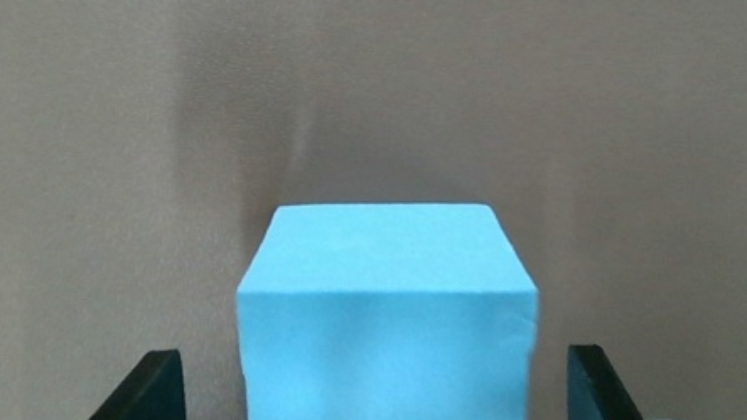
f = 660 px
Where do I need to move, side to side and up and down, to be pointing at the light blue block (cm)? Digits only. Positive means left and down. (-0.4, -2.6)
